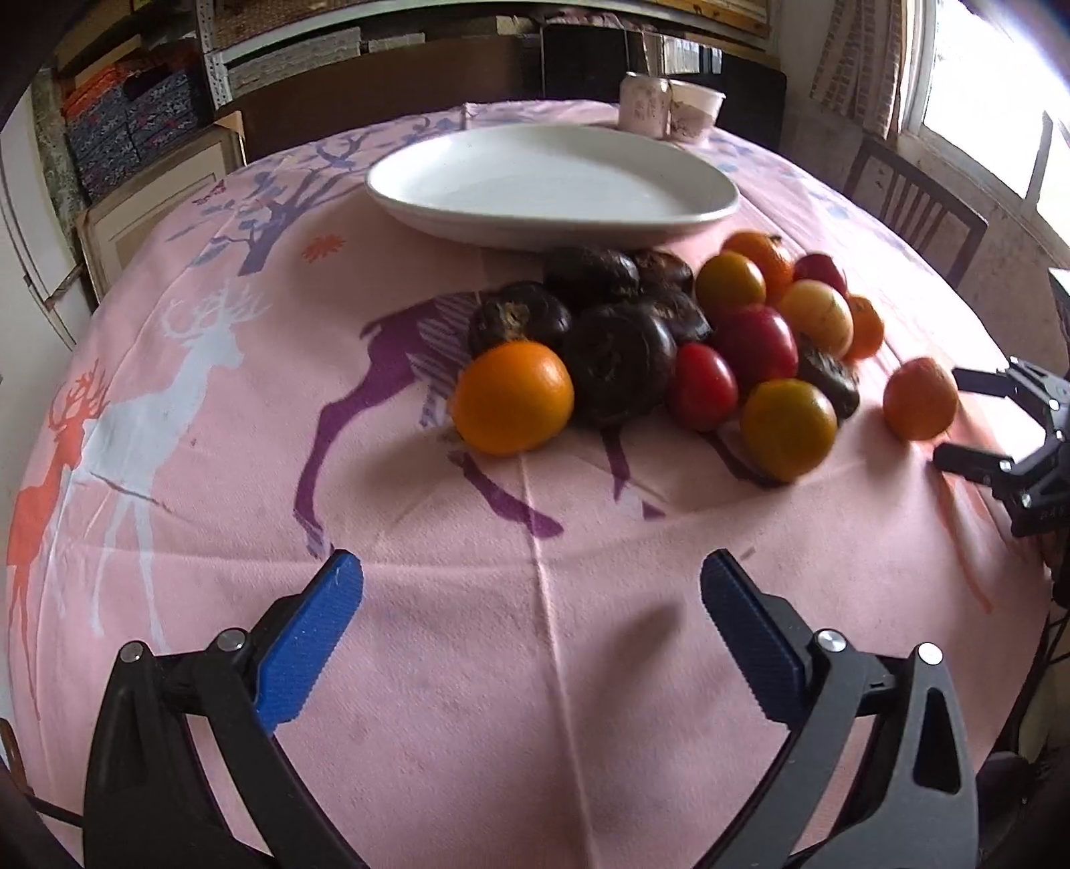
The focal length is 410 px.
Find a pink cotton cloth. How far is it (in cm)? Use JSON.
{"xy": [529, 695], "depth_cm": 9.6}
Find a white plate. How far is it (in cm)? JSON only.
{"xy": [525, 185], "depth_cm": 26.9}
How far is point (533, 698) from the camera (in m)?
0.096
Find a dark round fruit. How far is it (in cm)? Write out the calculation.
Pixel: (618, 351)
Endpoints: (607, 305), (634, 416)
Size in pixels = sqrt((634 - 607)^2 + (416 - 305)^2) = 114 px
Actual size ≈ 4.0 cm
Distance = focal length * actual size / size in pixels = 410 * 4.0 / 114 = 14.4 cm
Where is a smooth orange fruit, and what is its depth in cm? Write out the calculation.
Pixel: (510, 402)
Endpoints: (456, 426), (566, 371)
Size in pixels = sqrt((566 - 456)^2 + (426 - 371)^2) = 123 px
Actual size ≈ 3.9 cm
Distance = focal length * actual size / size in pixels = 410 * 3.9 / 123 = 13.0 cm
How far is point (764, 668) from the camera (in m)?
0.067
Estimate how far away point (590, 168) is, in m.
0.297
